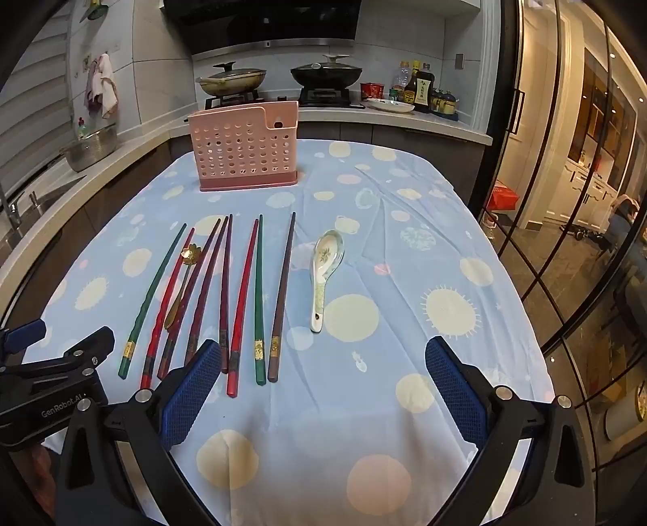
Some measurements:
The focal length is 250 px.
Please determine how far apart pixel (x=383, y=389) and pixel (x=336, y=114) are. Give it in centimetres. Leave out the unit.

86

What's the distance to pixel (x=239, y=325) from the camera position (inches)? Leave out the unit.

8

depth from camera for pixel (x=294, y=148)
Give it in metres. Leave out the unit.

0.39

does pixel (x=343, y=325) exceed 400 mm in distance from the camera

no

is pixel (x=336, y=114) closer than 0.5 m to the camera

no

